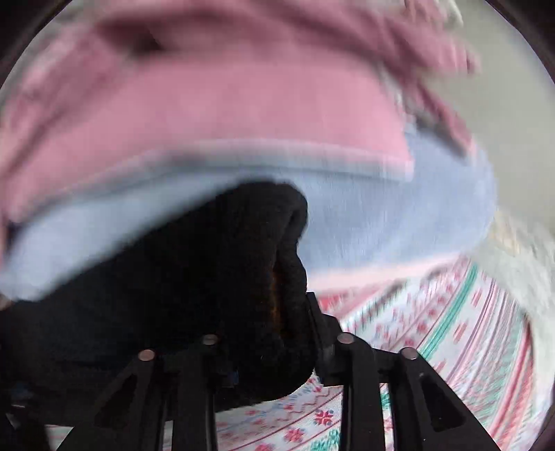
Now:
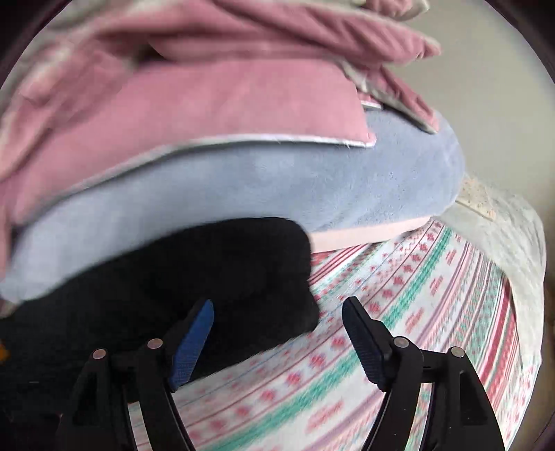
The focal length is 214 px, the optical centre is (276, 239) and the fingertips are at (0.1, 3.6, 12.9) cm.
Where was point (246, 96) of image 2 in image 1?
[261, 98]
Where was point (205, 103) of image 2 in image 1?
[209, 105]
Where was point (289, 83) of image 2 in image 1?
[315, 86]
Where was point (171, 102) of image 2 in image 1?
[169, 101]
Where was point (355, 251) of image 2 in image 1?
[378, 291]
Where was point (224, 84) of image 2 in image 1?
[235, 83]
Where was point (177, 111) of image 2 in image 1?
[174, 111]
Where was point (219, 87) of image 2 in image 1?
[228, 86]
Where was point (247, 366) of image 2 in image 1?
[242, 415]
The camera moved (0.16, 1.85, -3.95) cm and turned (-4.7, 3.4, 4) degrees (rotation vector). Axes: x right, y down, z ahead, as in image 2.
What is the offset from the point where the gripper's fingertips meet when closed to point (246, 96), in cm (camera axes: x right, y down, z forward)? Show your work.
Match in image 1: (261, 98)
Lens distortion: too large to triangulate
Depth by eye ≈ 15.8 cm
Right of the camera ≈ -2.8 cm
Down from the camera ≈ -12.8 cm
From the fingertips = (right, down, depth) - fingertips = (-2.8, -12.8, 15.8) - (0.1, 3.6, 12.9) = (-2.9, -16.4, 2.9) cm
Between the fingers? no
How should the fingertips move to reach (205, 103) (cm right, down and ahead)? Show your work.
Match in image 1: (209, 105)
Lens distortion: too large to triangulate
Depth by eye ≈ 15.2 cm
Right of the camera ≈ -6.3 cm
Down from the camera ≈ -11.9 cm
From the fingertips = (right, down, depth) - fingertips = (-6.3, -11.9, 15.2) - (0.1, 3.6, 12.9) = (-6.4, -15.5, 2.3) cm
Between the fingers? no
